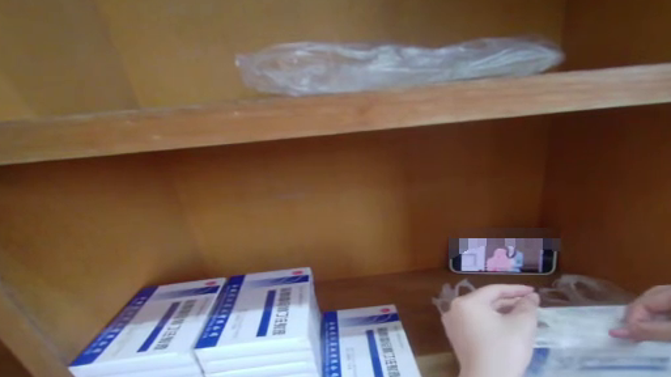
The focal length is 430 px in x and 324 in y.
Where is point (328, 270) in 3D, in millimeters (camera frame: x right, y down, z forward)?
(-11, 169, 657)

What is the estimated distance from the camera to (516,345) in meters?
0.26

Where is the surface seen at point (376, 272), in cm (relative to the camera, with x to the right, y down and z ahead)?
(6.5, 17.4, 65.4)

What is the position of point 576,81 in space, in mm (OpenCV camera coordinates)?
(124, -70, 233)

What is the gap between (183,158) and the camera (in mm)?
603

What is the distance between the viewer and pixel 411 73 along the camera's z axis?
0.31 meters

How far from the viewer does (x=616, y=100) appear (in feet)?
0.77

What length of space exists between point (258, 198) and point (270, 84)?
0.30 metres

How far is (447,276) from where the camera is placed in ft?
2.02

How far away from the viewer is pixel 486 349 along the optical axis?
0.26 m

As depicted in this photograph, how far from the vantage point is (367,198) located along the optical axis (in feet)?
2.07

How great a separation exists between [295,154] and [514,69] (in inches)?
13.45

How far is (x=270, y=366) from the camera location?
0.918 feet

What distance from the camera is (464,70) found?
31.4 centimetres
